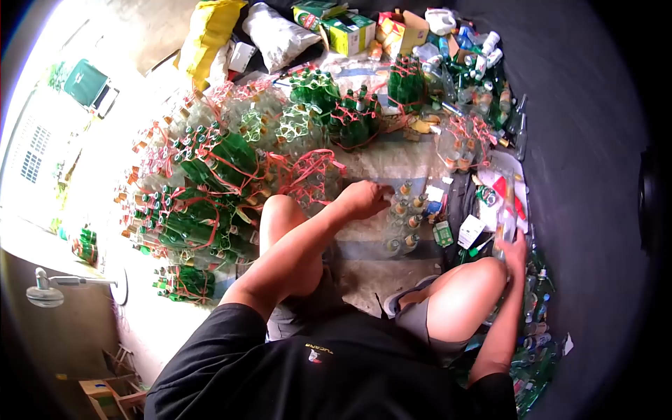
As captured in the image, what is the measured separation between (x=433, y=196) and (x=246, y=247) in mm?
852

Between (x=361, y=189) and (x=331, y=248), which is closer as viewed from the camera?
(x=361, y=189)

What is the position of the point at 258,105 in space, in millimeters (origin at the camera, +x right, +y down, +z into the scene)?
(-374, -526, 1063)

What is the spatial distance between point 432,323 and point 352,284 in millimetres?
490

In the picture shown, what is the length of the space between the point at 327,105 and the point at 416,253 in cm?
81.1

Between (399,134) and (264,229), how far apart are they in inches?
33.06

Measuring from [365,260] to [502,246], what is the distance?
561mm

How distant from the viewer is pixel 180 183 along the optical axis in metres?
0.656

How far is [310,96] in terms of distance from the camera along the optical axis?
38.37 inches

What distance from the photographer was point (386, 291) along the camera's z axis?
82.1 cm

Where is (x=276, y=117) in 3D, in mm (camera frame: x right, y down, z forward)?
(-278, -460, 1103)

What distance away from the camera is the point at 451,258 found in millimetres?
811

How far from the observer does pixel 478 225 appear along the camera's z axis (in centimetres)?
79.5

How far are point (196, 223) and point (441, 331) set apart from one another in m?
0.753

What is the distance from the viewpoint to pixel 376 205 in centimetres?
47.3

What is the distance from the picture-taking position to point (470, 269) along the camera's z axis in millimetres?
394

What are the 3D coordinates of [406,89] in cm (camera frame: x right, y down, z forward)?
(39.4, -55.6, 91.4)

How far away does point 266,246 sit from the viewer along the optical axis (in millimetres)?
455

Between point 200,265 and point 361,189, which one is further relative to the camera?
point 200,265

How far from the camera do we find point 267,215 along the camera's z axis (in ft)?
1.548
